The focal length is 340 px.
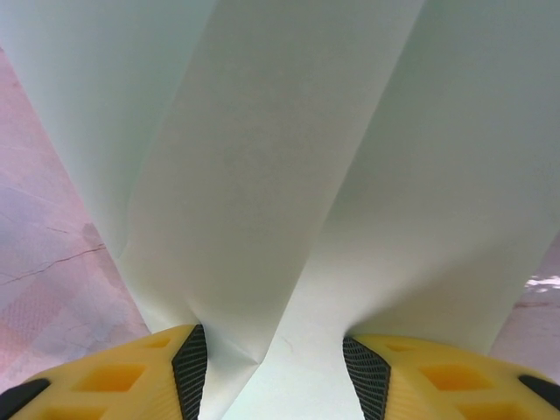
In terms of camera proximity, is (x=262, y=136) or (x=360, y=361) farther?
(x=360, y=361)

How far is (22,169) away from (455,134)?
7.7cm

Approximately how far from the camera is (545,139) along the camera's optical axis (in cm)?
4.0

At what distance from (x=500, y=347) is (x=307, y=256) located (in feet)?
0.135

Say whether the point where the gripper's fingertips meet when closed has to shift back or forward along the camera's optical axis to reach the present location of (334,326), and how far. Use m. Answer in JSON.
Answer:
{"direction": "back", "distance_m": 0.020}

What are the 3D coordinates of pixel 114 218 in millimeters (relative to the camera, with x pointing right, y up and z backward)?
(-32, -1, -67)

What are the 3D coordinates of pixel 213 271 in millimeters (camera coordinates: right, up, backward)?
(-13, -12, -70)

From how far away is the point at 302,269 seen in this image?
62mm

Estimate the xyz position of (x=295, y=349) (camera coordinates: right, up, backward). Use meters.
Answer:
(0.005, -0.033, -0.082)

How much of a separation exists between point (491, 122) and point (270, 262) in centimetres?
4.0

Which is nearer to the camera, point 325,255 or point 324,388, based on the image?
point 325,255

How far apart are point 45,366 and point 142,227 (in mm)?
125

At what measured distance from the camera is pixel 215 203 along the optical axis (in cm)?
5.8

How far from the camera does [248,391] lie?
0.105 meters

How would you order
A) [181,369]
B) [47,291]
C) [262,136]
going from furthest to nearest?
[47,291], [181,369], [262,136]

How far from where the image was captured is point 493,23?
0.113 ft

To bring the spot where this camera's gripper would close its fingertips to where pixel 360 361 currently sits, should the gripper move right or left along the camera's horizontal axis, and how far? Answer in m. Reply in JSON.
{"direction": "right", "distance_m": 0.018}

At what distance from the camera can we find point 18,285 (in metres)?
0.103

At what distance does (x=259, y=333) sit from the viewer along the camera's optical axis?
82 mm

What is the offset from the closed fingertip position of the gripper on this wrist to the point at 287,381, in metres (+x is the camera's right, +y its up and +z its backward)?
(0.002, -0.012, -0.002)

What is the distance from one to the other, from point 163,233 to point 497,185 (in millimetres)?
56

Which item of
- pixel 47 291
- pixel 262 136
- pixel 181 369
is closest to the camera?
pixel 262 136

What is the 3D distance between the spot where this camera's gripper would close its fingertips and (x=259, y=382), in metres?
0.017

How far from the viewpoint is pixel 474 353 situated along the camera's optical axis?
0.222 feet

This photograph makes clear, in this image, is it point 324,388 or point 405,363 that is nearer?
point 405,363

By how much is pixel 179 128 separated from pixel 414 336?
0.203ft

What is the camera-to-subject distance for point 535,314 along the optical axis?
0.187 ft
